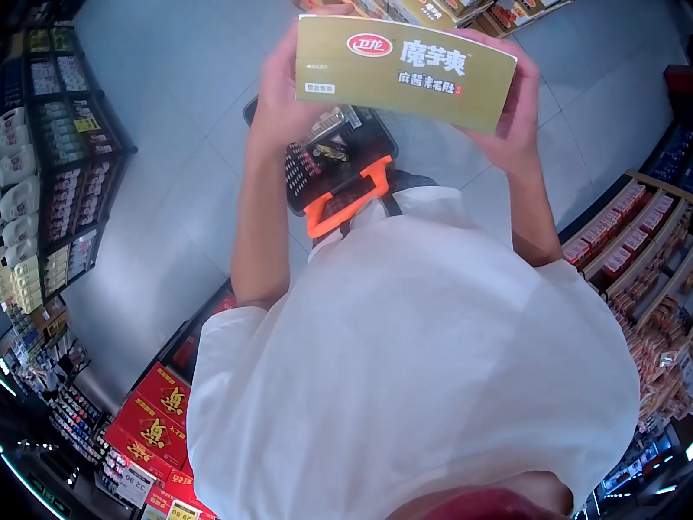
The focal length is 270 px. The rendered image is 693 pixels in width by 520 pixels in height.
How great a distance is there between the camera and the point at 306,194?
0.931 meters

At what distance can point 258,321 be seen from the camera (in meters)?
0.298

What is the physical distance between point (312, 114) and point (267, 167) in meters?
0.075

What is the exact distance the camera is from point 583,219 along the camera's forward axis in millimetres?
1306

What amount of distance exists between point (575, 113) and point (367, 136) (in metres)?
1.352

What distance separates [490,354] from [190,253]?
1837mm

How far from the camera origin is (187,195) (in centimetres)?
141.8

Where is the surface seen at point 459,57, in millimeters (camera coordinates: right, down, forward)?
(66, -116, 112)

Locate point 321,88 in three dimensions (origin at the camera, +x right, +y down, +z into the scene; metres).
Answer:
(-0.016, -0.106, 0.142)

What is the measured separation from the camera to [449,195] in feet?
1.658

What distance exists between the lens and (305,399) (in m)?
0.189

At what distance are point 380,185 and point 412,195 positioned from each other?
107 millimetres

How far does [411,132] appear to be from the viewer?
119.2 centimetres

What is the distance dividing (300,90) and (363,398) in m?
0.217

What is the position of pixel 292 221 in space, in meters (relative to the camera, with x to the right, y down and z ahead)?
(-0.165, -0.115, 0.799)

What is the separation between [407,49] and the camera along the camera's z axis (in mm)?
115

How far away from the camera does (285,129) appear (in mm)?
216
